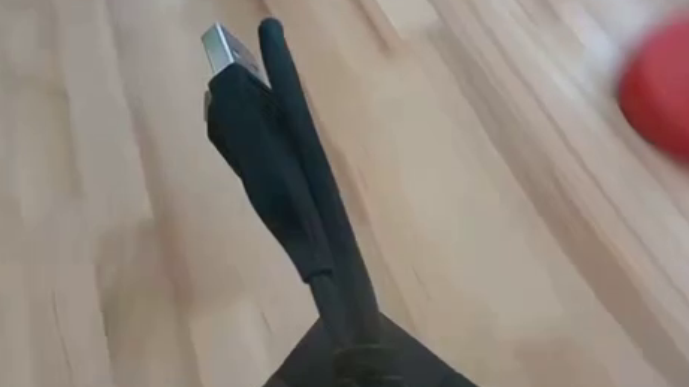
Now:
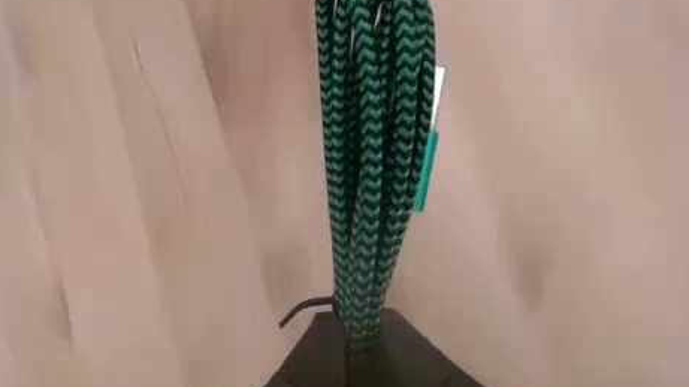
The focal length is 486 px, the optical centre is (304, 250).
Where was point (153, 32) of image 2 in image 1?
[69, 290]
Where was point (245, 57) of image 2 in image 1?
[133, 314]
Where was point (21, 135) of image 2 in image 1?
out of view
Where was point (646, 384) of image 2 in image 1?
out of view
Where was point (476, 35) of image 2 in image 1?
[283, 312]
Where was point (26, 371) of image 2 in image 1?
out of view
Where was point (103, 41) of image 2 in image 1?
[30, 293]
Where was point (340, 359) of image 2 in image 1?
on the gripper
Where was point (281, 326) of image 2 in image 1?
out of view
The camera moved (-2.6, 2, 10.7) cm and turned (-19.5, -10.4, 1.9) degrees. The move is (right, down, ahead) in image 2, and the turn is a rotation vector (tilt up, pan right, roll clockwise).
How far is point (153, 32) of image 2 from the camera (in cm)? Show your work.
Same point in image 1: (69, 290)
Lens distortion: small
Corrected for the turn = (69, 290) rotated by (19.5, 10.4, -1.9) degrees = (165, 130)
Shift in y = 130 - 32 = 98 px
Pixels from centre = 130 - 250 = -120 px
Depth = (focal length * move down - pixels from centre * move ahead) / shift = (486 * 2 - (-120) * 10.7) / 98 = (972 - (-1284)) / 98 = 2256 / 98 = 23.0 cm
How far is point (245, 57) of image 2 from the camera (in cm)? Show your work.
Same point in image 1: (133, 314)
Lens distortion: small
Corrected for the turn = (133, 314) rotated by (19.5, 10.4, -1.9) degrees = (226, 151)
Shift in y = 151 - 57 = 94 px
Pixels from centre = 151 - 250 = -99 px
Depth = (focal length * move down - pixels from centre * move ahead) / shift = (486 * 2 - (-99) * 10.7) / 94 = (972 - (-1059.3)) / 94 = 2031.3 / 94 = 21.6 cm
